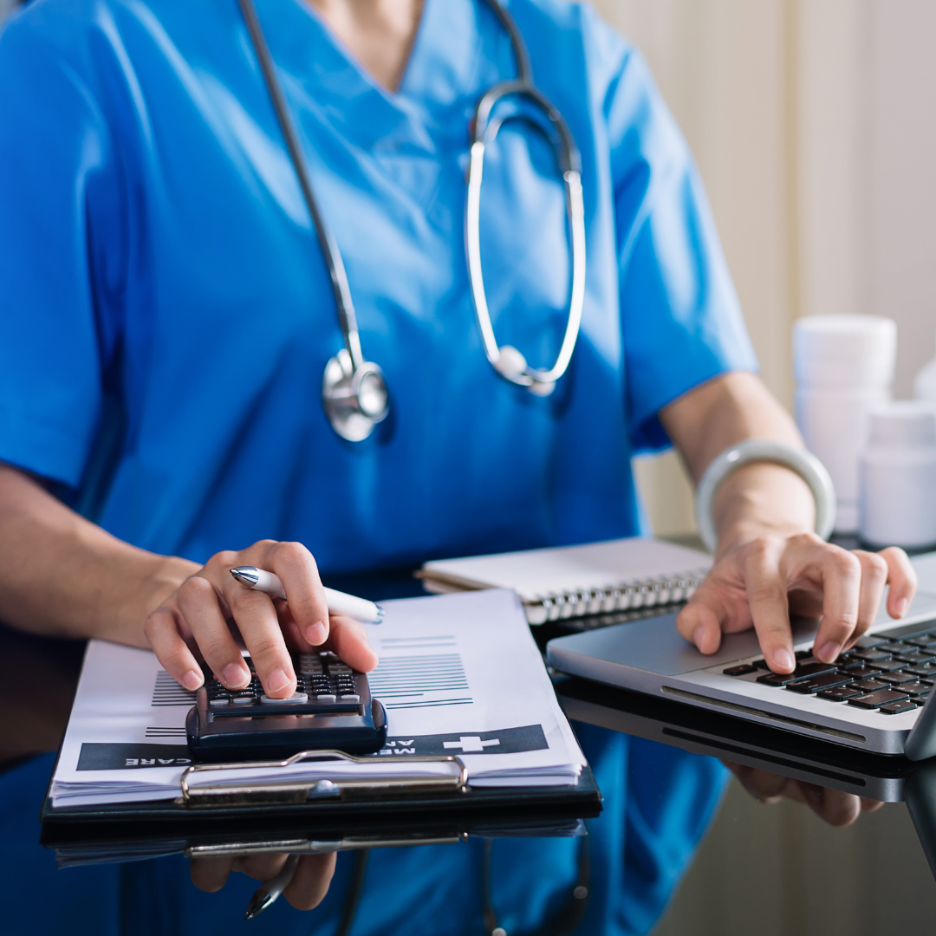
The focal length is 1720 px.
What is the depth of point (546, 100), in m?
1.18
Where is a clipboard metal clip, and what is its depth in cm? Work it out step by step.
Position in the image: (322, 784)
Endpoints: (182, 787), (465, 776)
Size in pixels = √((465 - 182)² + (787 - 776)²) = 283 px
Real size ≈ 10.8 cm
Distance = focal length × real size / size in pixels = 1720 × 10.8 / 283 = 65.6 cm
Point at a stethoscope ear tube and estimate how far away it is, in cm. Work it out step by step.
Position in the image: (575, 215)
Endpoints: (518, 81), (533, 393)
Size in pixels = √((533 - 518)² + (393 - 81)²) = 312 px
Real size ≈ 20.5 cm
Distance = focal length × real size / size in pixels = 1720 × 20.5 / 312 = 113.0 cm
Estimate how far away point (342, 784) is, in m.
0.65
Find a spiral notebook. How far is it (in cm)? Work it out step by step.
Position in the image: (577, 575)
Endpoints: (423, 578), (710, 568)
Size in pixels = √((710 - 423)² + (578 - 568)²) = 287 px
Real size ≈ 16.3 cm
Distance = focal length × real size / size in pixels = 1720 × 16.3 / 287 = 97.7 cm
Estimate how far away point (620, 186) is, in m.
1.23
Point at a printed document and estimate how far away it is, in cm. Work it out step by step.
Position in the image: (414, 679)
Endpoints: (62, 744), (549, 687)
Size in pixels = √((549 - 62)² + (744 - 687)²) = 490 px
Real size ≈ 20.7 cm
Distance = focal length × real size / size in pixels = 1720 × 20.7 / 490 = 72.7 cm
